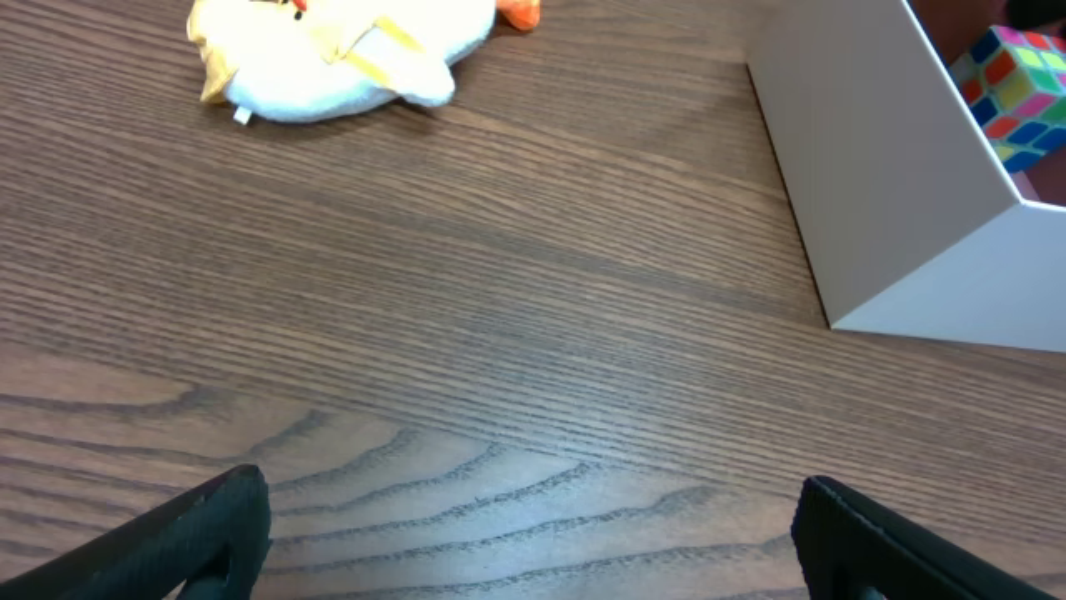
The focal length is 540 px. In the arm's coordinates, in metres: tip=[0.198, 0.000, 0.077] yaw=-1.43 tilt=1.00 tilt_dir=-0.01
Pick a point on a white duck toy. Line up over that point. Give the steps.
White duck toy: at (308, 59)
Going straight down, the gripper lands at: (468, 545)
Error right in the image ≈ -0.079 m
Error up in the image ≈ 0.171 m
Image right, in the arm's axes = (cos(yaw), sin(yaw)) = (cos(-1.43), sin(-1.43)) = (0.140, -0.990)
Image up, in the arm's axes = (-sin(yaw), cos(yaw)) = (0.990, 0.140)
Move = error right × image right + error up × image up = -0.079 × (0.140, -0.990) + 0.171 × (0.990, 0.140) = (0.158, 0.102) m
Target = tip + move = (0.198, 0.000) + (0.158, 0.102) = (0.356, 0.102) m
Distance to move = √(0.158² + 0.102²) = 0.188 m
Lined up already (within 0.02 m)? 0.188 ≥ 0.02, so no
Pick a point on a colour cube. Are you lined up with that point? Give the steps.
Colour cube: at (1008, 75)
Going straight down, the gripper lands at: (468, 545)
Error right in the image ≈ 0.280 m
Error up in the image ≈ 0.243 m
Image right, in the arm's axes = (cos(yaw), sin(yaw)) = (cos(-1.43), sin(-1.43)) = (0.140, -0.990)
Image up, in the arm's axes = (-sin(yaw), cos(yaw)) = (0.990, 0.140)
Move = error right × image right + error up × image up = 0.280 × (0.140, -0.990) + 0.243 × (0.990, 0.140) = (0.280, -0.243) m
Target = tip + move = (0.198, 0.000) + (0.280, -0.243) = (0.478, -0.243) m
Distance to move = √(0.280² + (-0.243)²) = 0.371 m
Lined up (within 0.02 m)? 0.371 ≥ 0.02, so no
